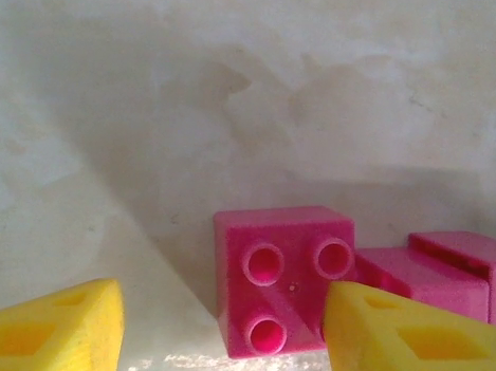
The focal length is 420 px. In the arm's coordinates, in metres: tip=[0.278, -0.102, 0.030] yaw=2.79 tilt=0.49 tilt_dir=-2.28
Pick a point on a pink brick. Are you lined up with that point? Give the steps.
Pink brick: pixel (283, 279)
Where the gripper would land: (225, 302)
Gap right in the picture ≈ 0.013 m
Gap up in the picture ≈ 0.005 m
Picture right, in the arm's axes = (cos(yaw), sin(yaw)) = (cos(2.79), sin(2.79)) = (-0.939, 0.344)
Picture up, in the arm's axes = (-sin(yaw), cos(yaw)) = (-0.344, -0.939)
Move = gap right × picture right + gap up × picture up = 0.013 × (-0.939, 0.344) + 0.005 × (-0.344, -0.939) = (-0.014, 0.000) m
New position = tip + move = (0.278, -0.102) + (-0.014, 0.000) = (0.264, -0.102) m
Distance to move = √((-0.014)² + 0.000²) = 0.014 m
Lined up (within 0.02 m)? 0.014 < 0.02, so yes
